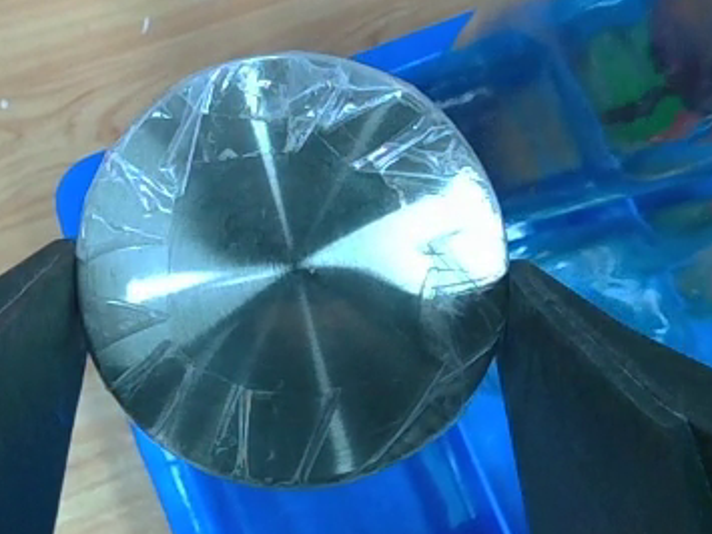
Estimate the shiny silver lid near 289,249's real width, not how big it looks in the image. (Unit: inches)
2.6 in
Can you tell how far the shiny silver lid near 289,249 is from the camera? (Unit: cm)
13.4 cm
